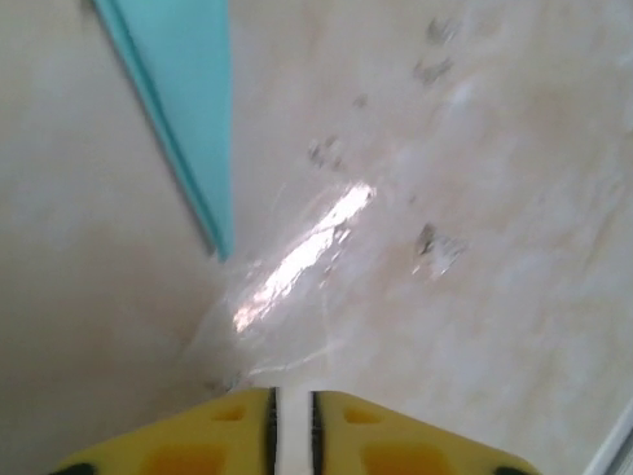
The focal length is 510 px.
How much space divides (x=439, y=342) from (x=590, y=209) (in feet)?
0.232

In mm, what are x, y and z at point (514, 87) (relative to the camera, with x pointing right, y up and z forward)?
(56, 42, 144)

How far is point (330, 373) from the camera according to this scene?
0.124 metres

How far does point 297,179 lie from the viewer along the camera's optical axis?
115 mm

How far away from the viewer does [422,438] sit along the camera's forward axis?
7.2 centimetres

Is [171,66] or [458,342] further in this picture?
[458,342]

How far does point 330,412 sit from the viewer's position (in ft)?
0.265

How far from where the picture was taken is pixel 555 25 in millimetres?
150

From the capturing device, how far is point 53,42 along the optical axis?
0.089 m

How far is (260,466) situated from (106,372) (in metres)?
0.045

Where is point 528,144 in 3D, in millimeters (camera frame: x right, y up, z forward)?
(61, 27, 149)

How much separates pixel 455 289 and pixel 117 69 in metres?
0.099

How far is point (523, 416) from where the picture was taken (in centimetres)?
15.8

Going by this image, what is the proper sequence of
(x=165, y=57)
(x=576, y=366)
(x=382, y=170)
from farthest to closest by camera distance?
(x=576, y=366), (x=382, y=170), (x=165, y=57)

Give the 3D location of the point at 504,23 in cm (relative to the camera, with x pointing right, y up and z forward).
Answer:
(5.2, 5.9, 14.0)

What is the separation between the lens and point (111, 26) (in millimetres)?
92

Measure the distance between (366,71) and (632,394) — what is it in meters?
0.150

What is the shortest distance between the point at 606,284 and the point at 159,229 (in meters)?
0.147

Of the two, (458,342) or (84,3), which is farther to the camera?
(458,342)

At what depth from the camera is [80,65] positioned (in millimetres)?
91

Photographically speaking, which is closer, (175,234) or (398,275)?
(175,234)

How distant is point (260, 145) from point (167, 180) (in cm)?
2.2

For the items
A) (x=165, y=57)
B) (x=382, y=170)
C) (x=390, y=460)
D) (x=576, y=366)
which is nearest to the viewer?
(x=390, y=460)
